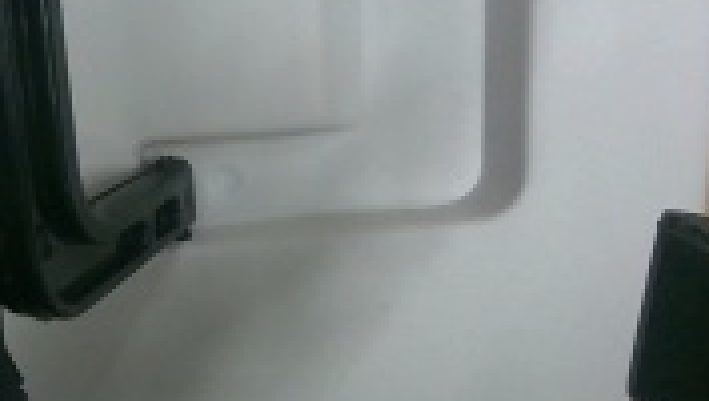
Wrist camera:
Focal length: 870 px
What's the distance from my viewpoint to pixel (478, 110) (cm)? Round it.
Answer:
roughly 14 cm
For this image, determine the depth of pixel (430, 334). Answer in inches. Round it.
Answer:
roughly 6 in
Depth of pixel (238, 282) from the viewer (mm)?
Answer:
roughly 134 mm
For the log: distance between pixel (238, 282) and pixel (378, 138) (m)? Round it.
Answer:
roughly 0.03 m
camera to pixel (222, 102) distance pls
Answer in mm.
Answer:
roughly 128 mm
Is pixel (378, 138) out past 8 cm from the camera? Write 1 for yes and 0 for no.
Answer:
1
